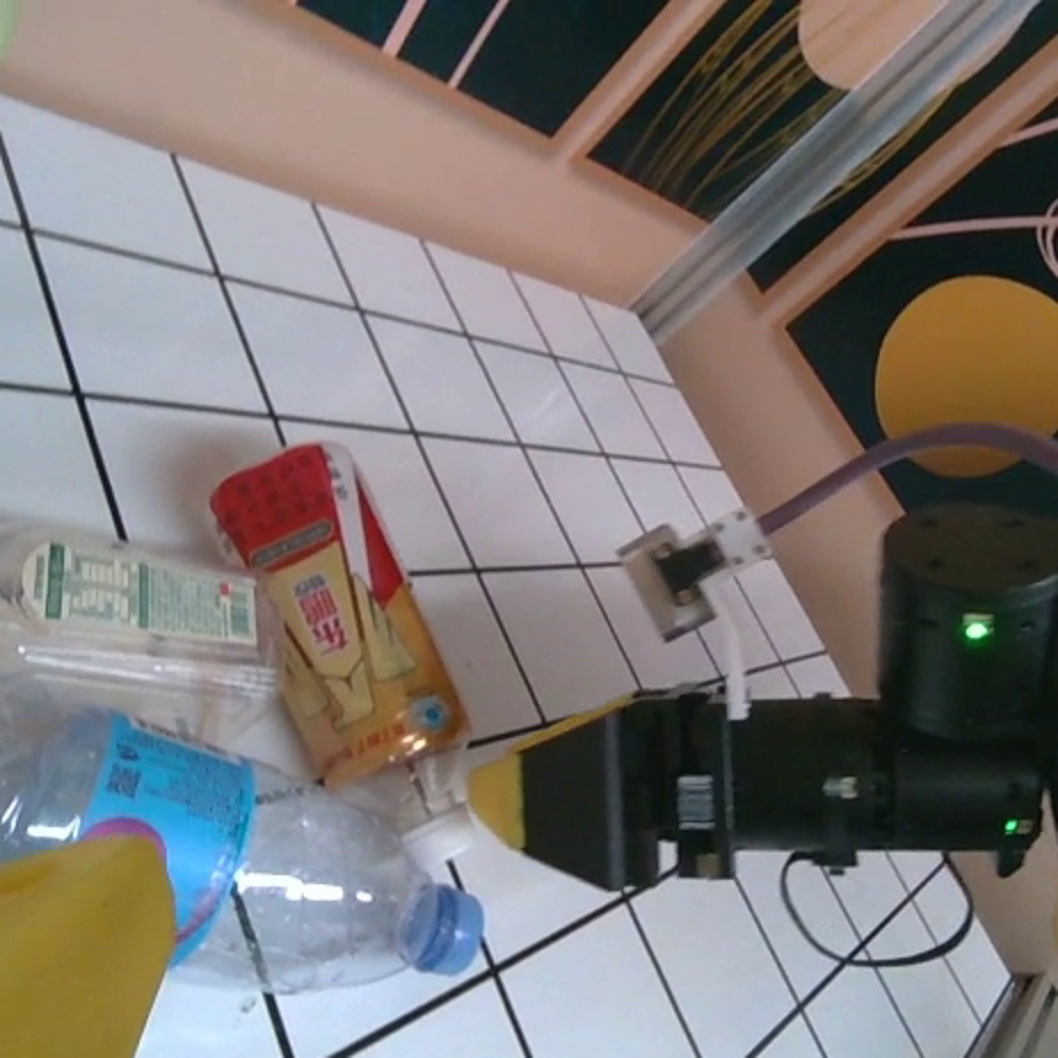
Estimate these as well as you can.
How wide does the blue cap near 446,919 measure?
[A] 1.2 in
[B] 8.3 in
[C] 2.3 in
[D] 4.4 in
A

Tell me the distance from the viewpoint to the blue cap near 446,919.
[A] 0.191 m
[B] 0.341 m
B

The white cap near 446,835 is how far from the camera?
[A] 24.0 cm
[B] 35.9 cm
B

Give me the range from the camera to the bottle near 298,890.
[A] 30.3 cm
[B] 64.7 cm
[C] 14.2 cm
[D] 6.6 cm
A

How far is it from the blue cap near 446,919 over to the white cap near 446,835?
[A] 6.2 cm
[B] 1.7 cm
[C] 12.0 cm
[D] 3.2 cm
D

